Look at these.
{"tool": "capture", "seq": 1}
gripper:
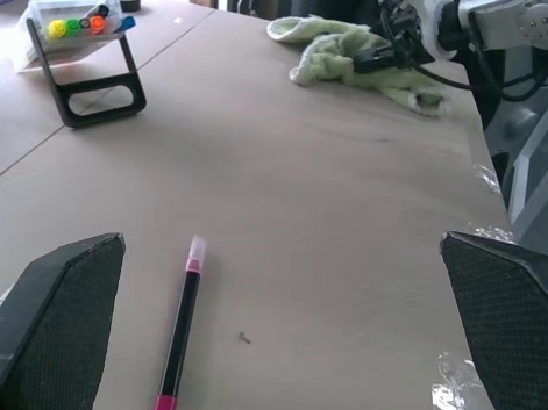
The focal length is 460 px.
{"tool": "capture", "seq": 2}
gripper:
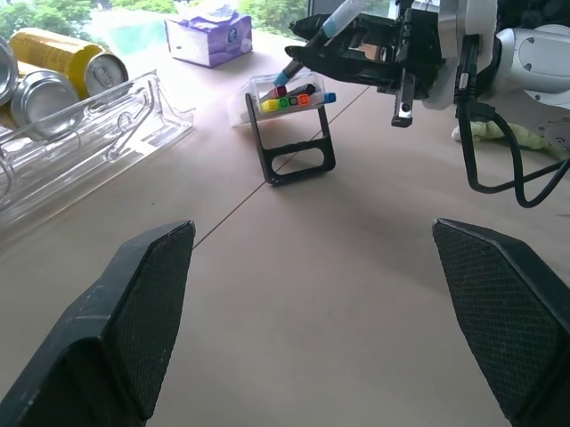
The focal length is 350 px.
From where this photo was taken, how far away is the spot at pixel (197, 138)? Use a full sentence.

The estimated depth of the spot at pixel (197, 138) from the camera is 16.3 inches.

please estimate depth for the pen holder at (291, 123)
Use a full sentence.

The estimated depth of the pen holder at (291, 123) from the camera is 17.4 inches.

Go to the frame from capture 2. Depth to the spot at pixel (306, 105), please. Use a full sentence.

Relative to the camera, the spot at pixel (306, 105) sits at a depth of 12.8 inches.

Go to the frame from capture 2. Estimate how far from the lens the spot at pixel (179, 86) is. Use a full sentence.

As far as I can tell, the spot at pixel (179, 86) is 20.0 inches from the camera.

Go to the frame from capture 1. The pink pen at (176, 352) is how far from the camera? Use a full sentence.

The distance between the lens and the pink pen at (176, 352) is 9.0 inches.

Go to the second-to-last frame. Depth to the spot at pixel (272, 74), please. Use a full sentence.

The depth of the spot at pixel (272, 74) is 21.3 inches.

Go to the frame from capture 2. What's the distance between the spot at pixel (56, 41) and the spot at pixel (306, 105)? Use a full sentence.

The spot at pixel (56, 41) and the spot at pixel (306, 105) are 10.2 inches apart.

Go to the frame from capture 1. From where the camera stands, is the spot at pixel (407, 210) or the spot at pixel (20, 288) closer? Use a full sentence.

Of the spot at pixel (407, 210) and the spot at pixel (20, 288), the shallower in depth is the spot at pixel (20, 288).

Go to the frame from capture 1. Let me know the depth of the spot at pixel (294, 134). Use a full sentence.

The depth of the spot at pixel (294, 134) is 17.5 inches.

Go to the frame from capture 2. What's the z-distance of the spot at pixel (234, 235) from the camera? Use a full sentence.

The spot at pixel (234, 235) appears at a camera distance of 12.1 inches.

